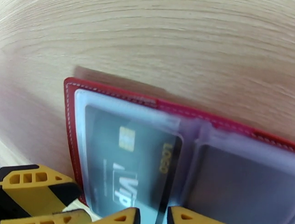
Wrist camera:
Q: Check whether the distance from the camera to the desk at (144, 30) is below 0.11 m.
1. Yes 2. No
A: 1
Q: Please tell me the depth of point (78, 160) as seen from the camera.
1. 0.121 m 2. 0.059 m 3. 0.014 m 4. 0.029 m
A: 1
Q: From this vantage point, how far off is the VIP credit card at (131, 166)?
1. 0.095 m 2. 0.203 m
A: 1
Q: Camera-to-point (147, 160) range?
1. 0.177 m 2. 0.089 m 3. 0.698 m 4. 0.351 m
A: 2
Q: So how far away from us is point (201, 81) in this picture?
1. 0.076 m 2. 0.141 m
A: 1
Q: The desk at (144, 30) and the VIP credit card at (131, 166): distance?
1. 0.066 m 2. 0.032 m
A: 1
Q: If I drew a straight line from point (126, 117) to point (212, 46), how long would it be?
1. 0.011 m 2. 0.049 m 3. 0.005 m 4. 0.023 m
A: 2
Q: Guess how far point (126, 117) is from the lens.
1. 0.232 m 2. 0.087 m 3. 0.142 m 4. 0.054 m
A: 2
